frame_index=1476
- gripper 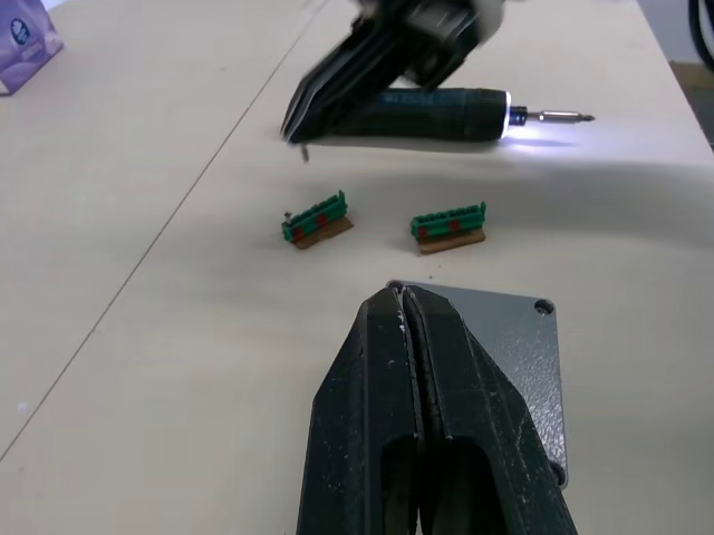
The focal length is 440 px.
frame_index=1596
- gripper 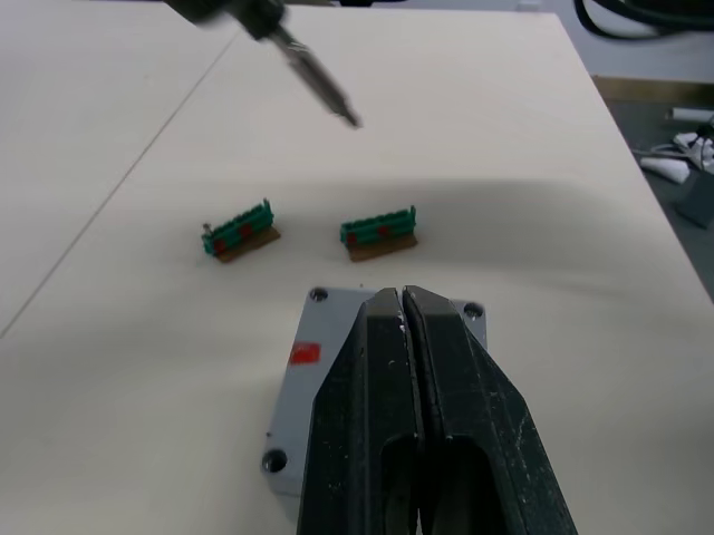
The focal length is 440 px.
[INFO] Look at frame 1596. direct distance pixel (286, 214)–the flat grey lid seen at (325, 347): 0.15 m
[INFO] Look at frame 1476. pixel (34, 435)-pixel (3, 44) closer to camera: Pixel (34, 435)
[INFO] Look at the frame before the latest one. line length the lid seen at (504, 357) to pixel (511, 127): 0.26 m
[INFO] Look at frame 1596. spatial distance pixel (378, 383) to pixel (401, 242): 0.21 m
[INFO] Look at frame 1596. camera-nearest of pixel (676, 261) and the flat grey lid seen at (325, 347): The flat grey lid seen at (325, 347)
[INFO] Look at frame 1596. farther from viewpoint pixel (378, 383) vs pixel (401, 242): Pixel (401, 242)
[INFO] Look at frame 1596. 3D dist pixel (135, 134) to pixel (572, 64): 0.43 m
